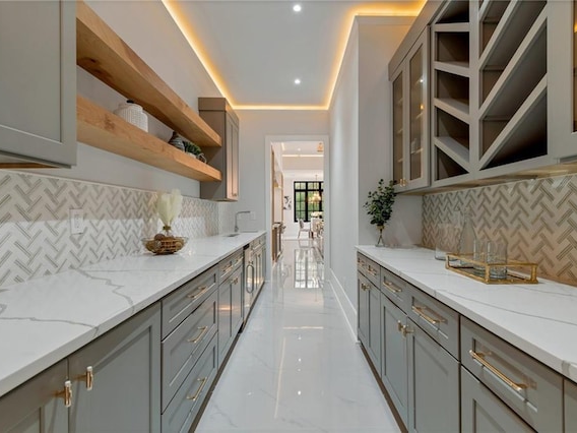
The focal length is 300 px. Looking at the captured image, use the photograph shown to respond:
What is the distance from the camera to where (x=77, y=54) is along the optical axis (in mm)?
1514

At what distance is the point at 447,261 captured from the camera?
5.26ft

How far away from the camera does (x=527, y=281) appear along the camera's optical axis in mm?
1237

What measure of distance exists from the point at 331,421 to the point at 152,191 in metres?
2.09

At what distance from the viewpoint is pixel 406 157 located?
237cm

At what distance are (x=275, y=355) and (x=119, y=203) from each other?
67.3 inches

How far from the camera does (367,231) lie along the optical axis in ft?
9.07

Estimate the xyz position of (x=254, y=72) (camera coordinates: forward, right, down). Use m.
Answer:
(3.90, -0.45, -1.89)

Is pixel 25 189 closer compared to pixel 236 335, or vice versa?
pixel 25 189

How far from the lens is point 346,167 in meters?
3.49

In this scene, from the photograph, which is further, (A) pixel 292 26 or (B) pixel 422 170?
(A) pixel 292 26

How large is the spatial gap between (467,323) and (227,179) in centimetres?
318

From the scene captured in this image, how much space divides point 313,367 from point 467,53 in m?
2.39

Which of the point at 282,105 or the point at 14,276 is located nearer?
the point at 14,276

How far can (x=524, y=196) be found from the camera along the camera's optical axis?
4.92 feet

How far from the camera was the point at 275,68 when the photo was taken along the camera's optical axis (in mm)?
3779

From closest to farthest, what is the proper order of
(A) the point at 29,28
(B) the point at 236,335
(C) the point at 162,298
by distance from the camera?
(A) the point at 29,28
(C) the point at 162,298
(B) the point at 236,335

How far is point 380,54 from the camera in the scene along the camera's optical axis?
9.12ft

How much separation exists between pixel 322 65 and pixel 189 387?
3664 mm

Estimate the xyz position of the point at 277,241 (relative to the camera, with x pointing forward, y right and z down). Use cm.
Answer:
(757, -27, 64)

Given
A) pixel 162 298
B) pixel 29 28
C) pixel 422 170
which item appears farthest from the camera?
pixel 422 170

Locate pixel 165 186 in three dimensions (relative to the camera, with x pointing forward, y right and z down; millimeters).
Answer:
(2706, -1117, -272)

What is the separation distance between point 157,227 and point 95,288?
141cm
